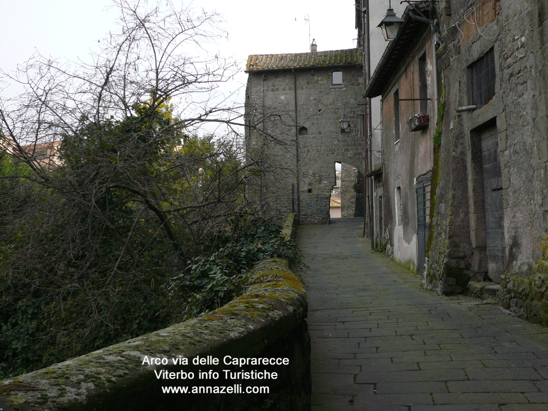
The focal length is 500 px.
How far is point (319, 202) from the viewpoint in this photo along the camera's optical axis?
1016 inches

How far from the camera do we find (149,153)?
270 inches

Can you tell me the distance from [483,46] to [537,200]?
8.93ft

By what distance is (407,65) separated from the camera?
1166cm

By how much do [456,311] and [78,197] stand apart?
5126mm

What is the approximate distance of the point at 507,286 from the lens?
6301mm

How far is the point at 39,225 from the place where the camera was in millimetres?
6562

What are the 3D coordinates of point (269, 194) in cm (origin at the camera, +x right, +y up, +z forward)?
(-8, 19, 853)

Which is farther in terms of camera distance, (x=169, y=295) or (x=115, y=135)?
(x=115, y=135)

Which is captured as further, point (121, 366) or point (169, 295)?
point (169, 295)

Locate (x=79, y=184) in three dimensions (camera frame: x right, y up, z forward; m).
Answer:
(-2.54, 0.27, 6.50)

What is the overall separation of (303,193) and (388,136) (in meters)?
11.7

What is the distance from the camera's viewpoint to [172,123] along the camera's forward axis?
6.98 meters

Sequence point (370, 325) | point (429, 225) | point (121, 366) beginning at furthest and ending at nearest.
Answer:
point (429, 225) → point (370, 325) → point (121, 366)

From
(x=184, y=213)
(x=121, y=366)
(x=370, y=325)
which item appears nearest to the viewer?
(x=121, y=366)

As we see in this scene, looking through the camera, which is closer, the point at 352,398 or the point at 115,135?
the point at 352,398

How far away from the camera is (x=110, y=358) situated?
5.50ft

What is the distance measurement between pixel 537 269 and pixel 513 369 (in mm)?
1931

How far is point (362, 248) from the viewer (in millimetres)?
16984

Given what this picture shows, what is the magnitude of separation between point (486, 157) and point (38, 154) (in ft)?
21.1

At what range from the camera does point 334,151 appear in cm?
2605

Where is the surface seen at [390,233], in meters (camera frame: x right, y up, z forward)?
(3.41, -0.81, 14.53)

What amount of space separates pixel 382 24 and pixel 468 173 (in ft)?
11.9
